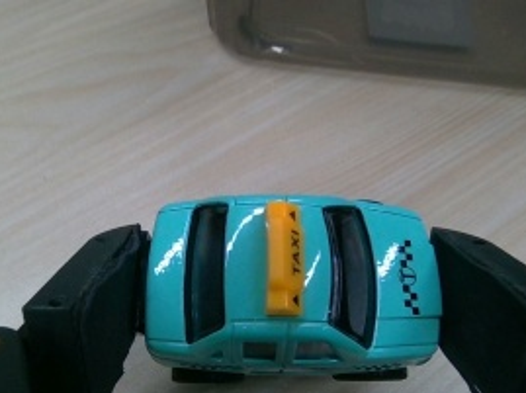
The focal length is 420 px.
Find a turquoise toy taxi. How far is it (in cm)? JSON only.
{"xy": [290, 284], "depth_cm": 7.7}
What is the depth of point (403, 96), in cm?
18.5
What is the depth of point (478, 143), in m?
0.17
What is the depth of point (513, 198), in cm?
16.0
